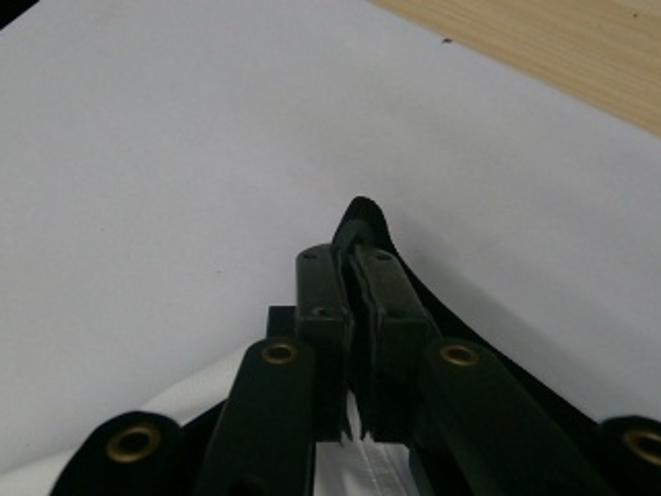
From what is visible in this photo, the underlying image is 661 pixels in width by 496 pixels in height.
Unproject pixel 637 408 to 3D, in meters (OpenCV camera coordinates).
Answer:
(0.078, 0.041, 0.120)

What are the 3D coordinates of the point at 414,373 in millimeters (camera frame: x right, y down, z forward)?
(14, 21, 77)

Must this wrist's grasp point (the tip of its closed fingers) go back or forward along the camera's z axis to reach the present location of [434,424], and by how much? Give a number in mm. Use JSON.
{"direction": "back", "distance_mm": 48}

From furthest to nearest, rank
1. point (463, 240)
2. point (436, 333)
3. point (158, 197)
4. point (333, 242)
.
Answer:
point (158, 197), point (463, 240), point (333, 242), point (436, 333)

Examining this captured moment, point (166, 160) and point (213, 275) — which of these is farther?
point (166, 160)

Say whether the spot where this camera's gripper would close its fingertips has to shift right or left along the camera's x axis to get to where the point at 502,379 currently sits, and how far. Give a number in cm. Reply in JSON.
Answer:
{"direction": "right", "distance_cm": 2.4}

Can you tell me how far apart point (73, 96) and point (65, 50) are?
3.5 cm

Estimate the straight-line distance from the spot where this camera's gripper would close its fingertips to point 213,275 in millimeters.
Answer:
57

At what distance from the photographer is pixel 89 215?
17.1cm

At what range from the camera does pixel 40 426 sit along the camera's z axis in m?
0.137

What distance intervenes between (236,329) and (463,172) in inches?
3.64

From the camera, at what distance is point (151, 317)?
0.149 m

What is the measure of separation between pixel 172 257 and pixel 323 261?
0.080m

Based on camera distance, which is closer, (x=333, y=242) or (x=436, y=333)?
(x=436, y=333)

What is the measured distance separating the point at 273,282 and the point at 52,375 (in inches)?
3.20

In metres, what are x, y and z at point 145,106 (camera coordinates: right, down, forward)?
(-0.082, -0.063, 0.193)

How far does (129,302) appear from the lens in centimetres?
15.2

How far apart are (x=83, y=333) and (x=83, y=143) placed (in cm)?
8.8

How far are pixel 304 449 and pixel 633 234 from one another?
0.427ft

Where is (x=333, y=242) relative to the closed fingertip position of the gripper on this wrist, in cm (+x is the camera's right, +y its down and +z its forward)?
(0.0, -0.8, 0.8)

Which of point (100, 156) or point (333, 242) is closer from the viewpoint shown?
point (333, 242)

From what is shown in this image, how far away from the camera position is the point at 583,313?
5.19 inches

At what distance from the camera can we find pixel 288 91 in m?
0.184

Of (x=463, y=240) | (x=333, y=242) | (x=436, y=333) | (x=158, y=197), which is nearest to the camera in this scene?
(x=436, y=333)

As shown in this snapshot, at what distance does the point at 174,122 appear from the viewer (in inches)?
7.30

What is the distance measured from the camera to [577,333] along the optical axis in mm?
129

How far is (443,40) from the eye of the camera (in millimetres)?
184
